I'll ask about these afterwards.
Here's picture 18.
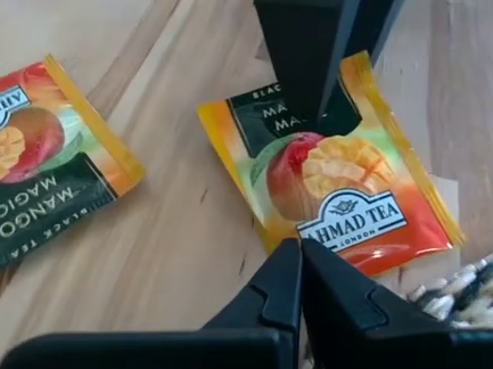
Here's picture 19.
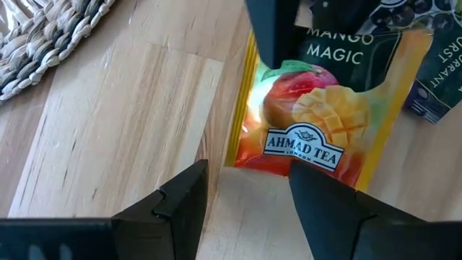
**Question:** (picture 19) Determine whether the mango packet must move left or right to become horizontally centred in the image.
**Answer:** left

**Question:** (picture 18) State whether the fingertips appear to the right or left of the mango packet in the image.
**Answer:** right

